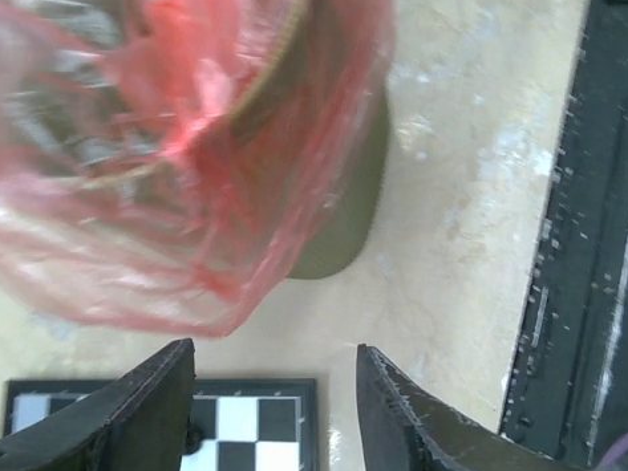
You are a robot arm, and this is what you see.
* **point (612, 32) depth:** 44.6 centimeters.
* **real distance point (612, 32) to point (142, 263):** 43.9 centimeters.
* **viewer distance to point (215, 454):** 42.0 centimeters.
* **viewer distance to point (479, 48):** 47.8 centimeters.
* **farther object (point (559, 223) | point (142, 263)):** Point (559, 223).
